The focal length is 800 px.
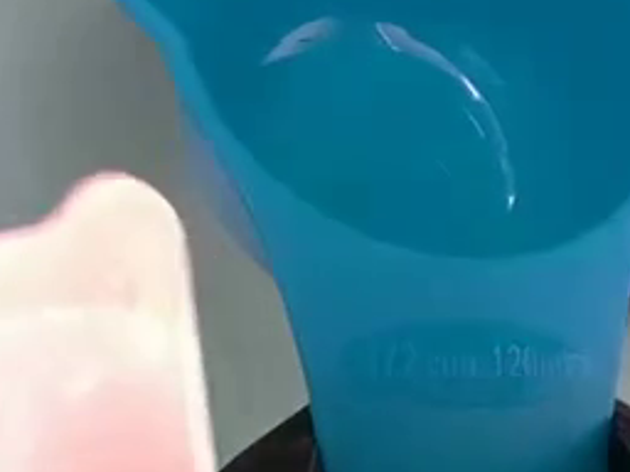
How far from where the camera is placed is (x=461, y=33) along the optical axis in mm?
128

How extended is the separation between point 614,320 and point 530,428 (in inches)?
0.61

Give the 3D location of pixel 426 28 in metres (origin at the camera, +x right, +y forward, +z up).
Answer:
(0.018, 0.130, 0.033)

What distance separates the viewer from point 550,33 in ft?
0.394

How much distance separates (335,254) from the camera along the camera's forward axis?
0.083 m

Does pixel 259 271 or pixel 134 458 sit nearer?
pixel 134 458

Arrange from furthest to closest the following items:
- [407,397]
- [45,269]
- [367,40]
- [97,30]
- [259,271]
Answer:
1. [97,30]
2. [259,271]
3. [45,269]
4. [367,40]
5. [407,397]

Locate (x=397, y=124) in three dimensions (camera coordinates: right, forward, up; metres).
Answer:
(0.014, 0.130, 0.018)

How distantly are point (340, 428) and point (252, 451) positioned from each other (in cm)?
1.0

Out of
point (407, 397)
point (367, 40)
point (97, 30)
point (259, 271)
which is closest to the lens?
point (407, 397)

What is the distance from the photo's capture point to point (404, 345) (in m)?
0.083

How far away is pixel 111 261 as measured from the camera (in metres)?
0.275

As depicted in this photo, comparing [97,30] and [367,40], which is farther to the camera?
[97,30]

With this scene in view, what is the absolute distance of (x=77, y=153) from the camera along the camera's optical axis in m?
0.343

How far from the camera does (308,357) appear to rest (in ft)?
0.277

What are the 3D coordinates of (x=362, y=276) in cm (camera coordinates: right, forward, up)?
(0.5, 8.3, -0.4)

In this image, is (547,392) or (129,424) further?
(129,424)

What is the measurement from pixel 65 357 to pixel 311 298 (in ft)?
0.768

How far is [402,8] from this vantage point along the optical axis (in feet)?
0.420

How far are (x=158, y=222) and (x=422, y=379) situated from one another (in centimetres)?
16.9

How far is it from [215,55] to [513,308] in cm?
5.6

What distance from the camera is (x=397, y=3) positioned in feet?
0.418
